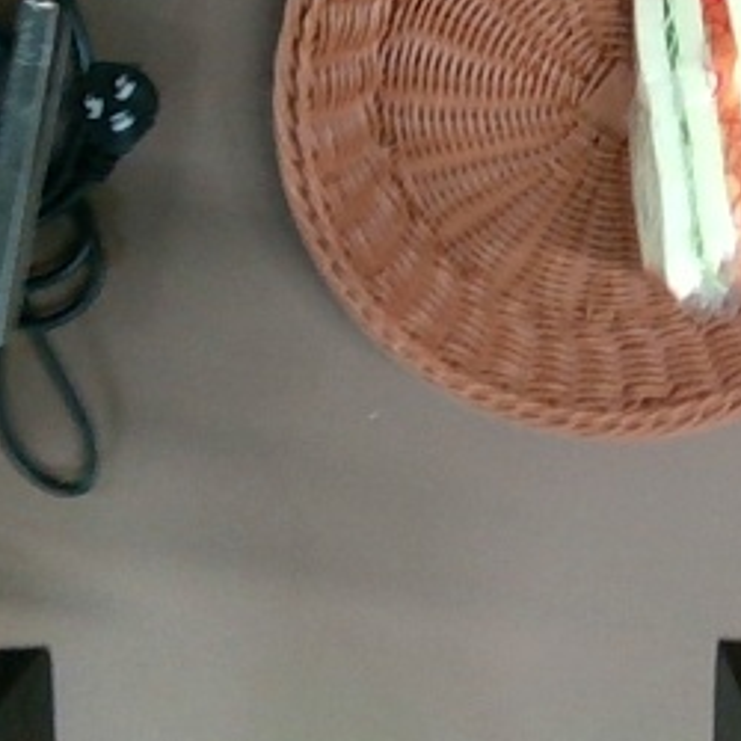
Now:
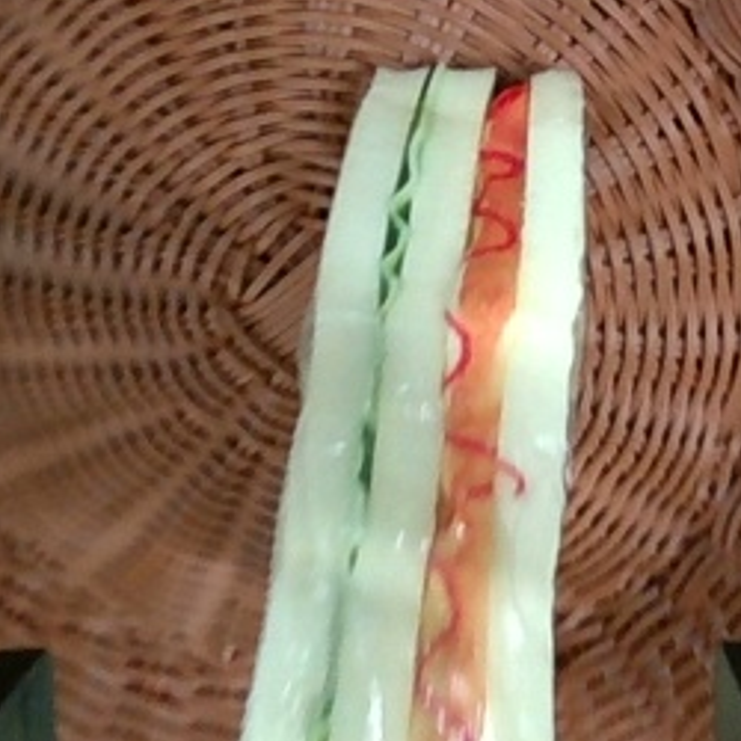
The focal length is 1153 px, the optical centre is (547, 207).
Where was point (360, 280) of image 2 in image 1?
[659, 59]
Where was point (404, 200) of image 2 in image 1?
[670, 21]
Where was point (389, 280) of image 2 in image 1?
[673, 57]
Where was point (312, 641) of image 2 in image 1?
[684, 205]
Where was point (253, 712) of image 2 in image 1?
[666, 236]
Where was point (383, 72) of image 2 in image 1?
out of view
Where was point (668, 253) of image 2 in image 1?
out of view
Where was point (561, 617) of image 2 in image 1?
out of view
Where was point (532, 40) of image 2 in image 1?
out of view
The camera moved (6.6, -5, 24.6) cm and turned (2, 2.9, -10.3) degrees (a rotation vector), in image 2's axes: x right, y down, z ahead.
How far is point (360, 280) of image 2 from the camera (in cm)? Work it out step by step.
In image 1: (659, 59)
Lens distortion: small
With the camera's turn undone = (659, 59) rotated by (-2, -2.9, 10.3) degrees = (621, 117)
Shift in x = 621 - 360 = 261 px
Pixels from centre = 621 - 547 = 74 px
Depth = (focal length * move right - pixels from centre * move ahead) / shift = (1153 * 6.6 - 74 * 24.6) / 261 = (7609.8 - 1820.4) / 261 = 5789.4 / 261 = 22.2 cm
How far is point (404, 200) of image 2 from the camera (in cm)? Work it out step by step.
In image 1: (670, 21)
Lens distortion: small
With the camera's turn undone = (670, 21) rotated by (-2, -2.9, 10.3) degrees = (638, 82)
Shift in x = 638 - 404 = 234 px
Pixels from centre = 638 - 547 = 91 px
Depth = (focal length * move right - pixels from centre * move ahead) / shift = (1153 * 6.6 - 91 * 24.6) / 234 = (7609.8 - 2238.6) / 234 = 5371.2 / 234 = 23.0 cm
